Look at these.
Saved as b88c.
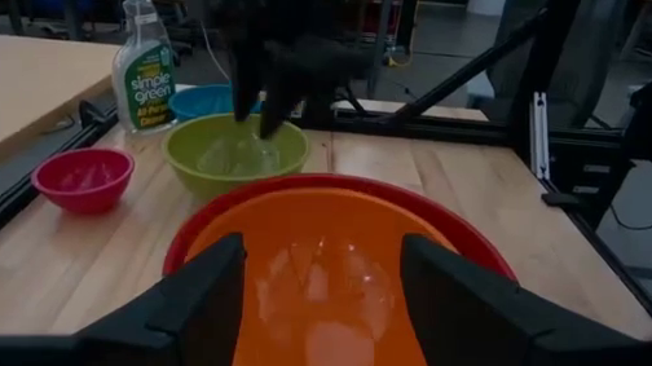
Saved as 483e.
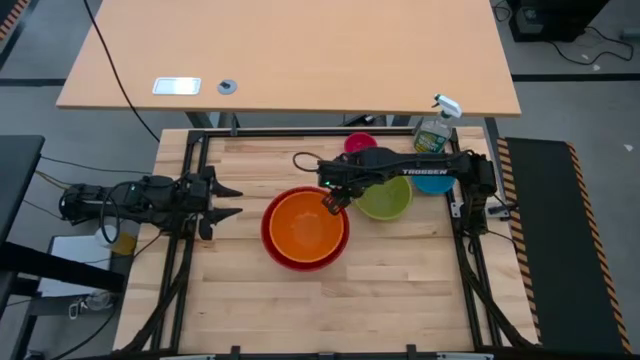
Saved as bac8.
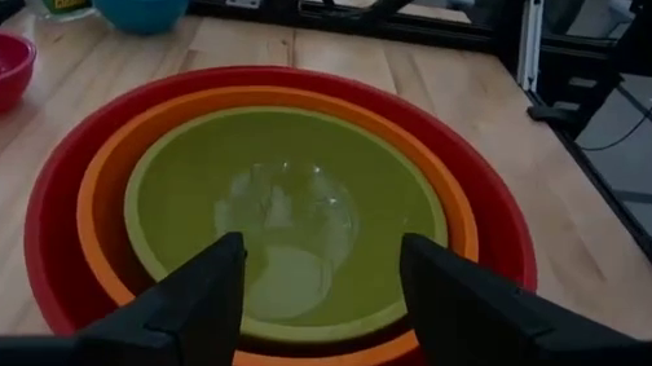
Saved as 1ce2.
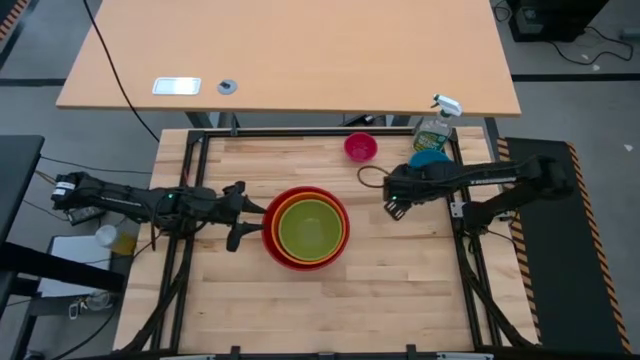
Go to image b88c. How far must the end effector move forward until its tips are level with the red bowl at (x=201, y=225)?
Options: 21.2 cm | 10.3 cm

21.2 cm

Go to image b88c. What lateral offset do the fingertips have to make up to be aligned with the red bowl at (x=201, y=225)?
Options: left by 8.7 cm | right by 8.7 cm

left by 8.7 cm

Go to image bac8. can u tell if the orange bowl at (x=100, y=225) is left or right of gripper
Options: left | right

left

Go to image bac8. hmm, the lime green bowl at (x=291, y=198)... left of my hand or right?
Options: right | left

left

